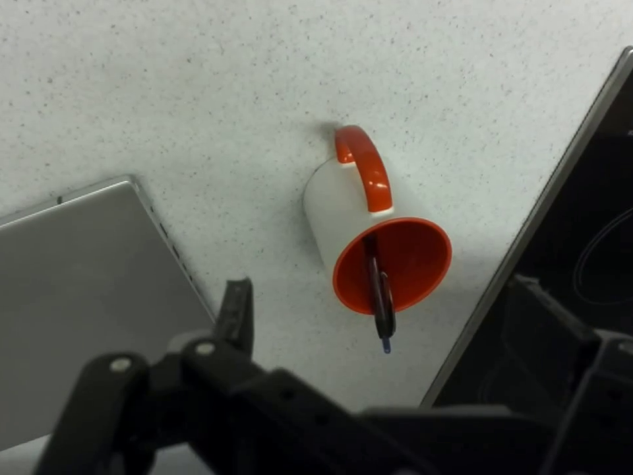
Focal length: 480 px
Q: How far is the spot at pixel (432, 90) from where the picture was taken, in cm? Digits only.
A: 36.8
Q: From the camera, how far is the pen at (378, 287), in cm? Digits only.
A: 35.0
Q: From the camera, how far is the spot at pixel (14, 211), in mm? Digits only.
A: 346
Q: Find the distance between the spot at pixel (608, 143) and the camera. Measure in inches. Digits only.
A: 16.6
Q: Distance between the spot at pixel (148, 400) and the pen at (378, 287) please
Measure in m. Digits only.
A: 0.258
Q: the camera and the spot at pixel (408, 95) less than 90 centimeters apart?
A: Yes
